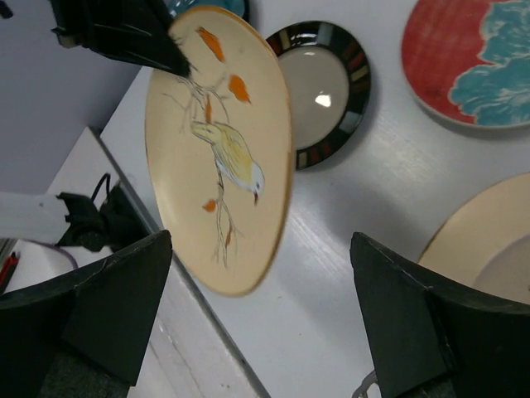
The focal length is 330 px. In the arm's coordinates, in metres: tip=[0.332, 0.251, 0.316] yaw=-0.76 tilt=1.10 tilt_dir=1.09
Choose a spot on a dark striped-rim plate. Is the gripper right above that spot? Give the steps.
Dark striped-rim plate: pixel (358, 83)
Spot straight below the gripper: (387, 244)
Error right in the picture ≈ -0.022 m
Error up in the picture ≈ 0.210 m
Picture right, in the arm's axes = (cos(yaw), sin(yaw)) = (cos(-0.76), sin(-0.76)) = (0.725, -0.689)
Picture up, in the arm's axes = (-sin(yaw), cos(yaw)) = (0.689, 0.725)
Move = error right × picture right + error up × picture up = -0.022 × (0.725, -0.689) + 0.210 × (0.689, 0.725) = (0.129, 0.167) m
Goal = tip + move = (0.332, 0.251) + (0.129, 0.167) = (0.461, 0.418) m
Length of the move = √(0.129² + 0.167²) = 0.211 m
Lined up (within 0.02 m)? 0.211 ≥ 0.02, so no
